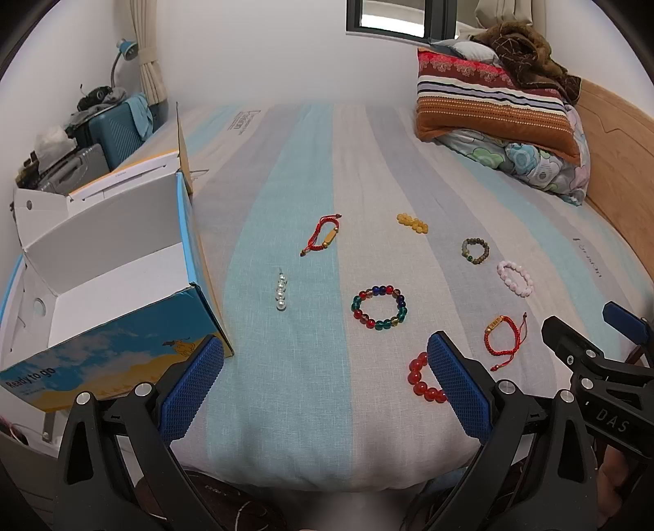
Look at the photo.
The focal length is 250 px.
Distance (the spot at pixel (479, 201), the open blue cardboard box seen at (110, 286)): 76.4cm
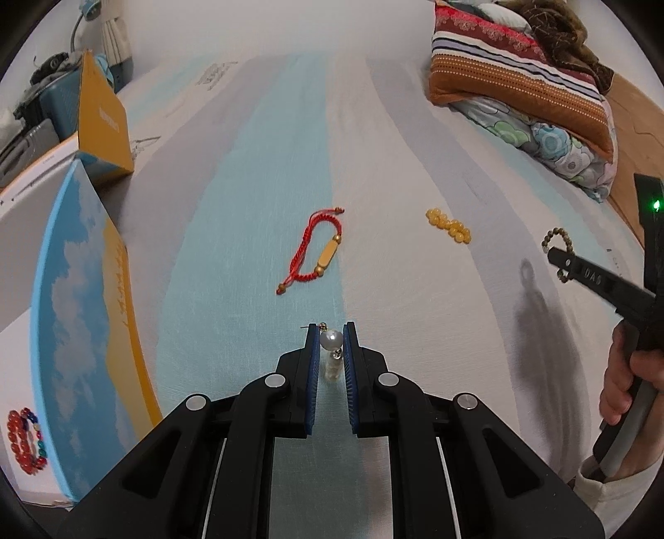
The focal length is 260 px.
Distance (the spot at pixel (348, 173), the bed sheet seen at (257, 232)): 15.0cm
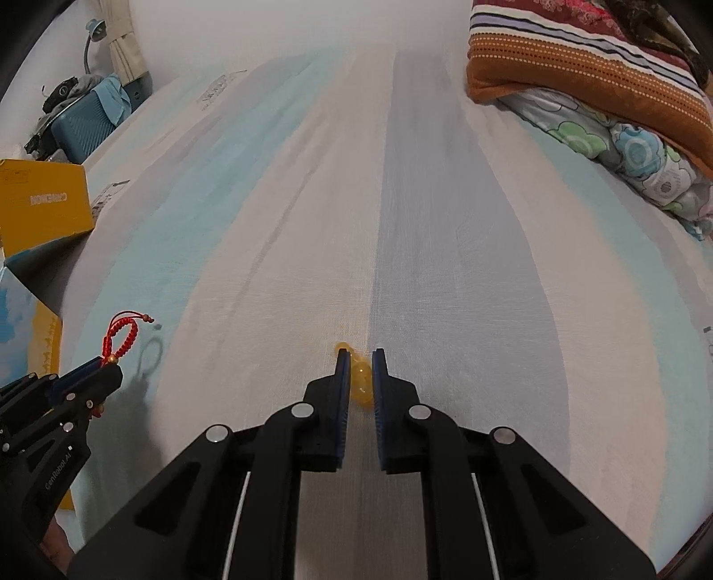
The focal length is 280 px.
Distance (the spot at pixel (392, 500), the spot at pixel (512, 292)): 17.5cm
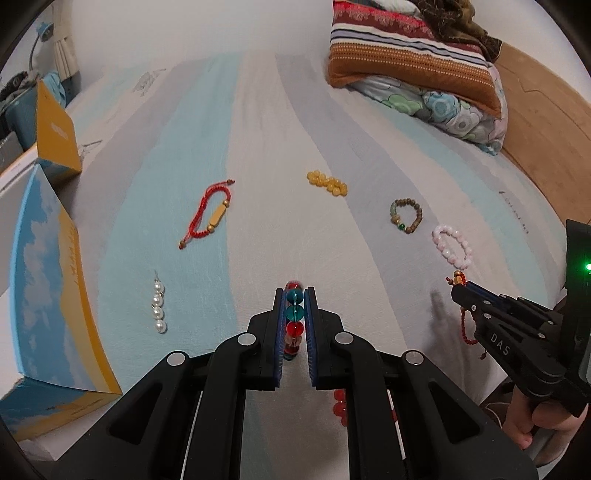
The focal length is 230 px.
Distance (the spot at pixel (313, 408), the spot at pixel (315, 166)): 30.6cm
